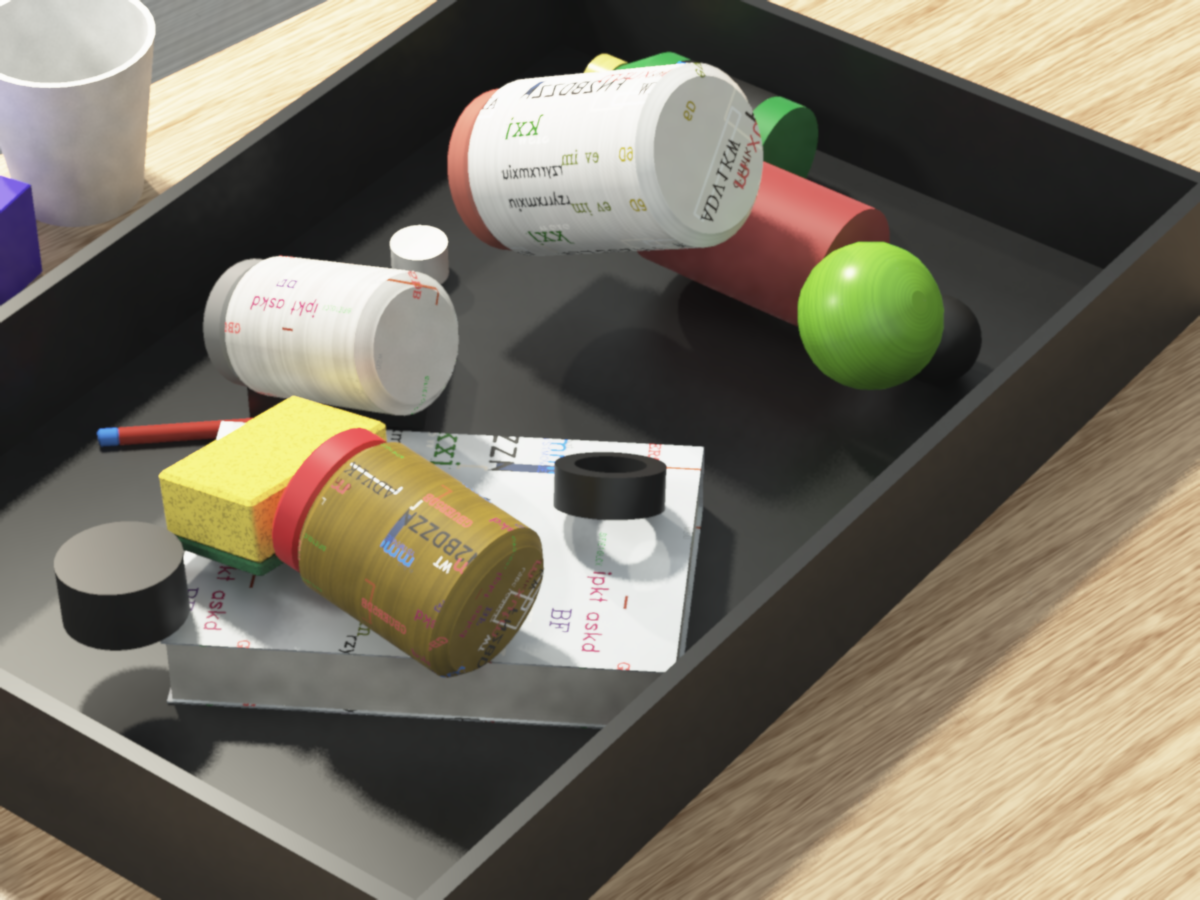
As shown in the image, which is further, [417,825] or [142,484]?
[142,484]

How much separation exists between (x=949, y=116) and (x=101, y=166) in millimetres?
420

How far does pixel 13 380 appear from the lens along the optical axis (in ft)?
5.982

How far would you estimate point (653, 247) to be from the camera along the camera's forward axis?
5.950ft

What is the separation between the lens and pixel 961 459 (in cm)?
174.9

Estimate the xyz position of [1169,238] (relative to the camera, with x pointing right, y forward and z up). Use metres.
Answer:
(0.266, 1.844, 0.099)

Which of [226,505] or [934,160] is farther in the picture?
[934,160]

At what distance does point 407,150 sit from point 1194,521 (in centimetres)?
46.9

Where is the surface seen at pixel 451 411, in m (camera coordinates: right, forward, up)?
(-0.070, 1.858, 0.018)

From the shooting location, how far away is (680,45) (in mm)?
2040

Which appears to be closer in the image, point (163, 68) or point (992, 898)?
point (992, 898)

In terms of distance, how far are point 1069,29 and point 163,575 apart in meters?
0.677

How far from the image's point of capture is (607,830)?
63.23 inches

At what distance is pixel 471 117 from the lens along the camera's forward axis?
1865mm

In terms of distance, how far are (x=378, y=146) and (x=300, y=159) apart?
0.063m

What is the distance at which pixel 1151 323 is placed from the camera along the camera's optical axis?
6.123 feet

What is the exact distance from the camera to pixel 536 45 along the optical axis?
2.077 meters
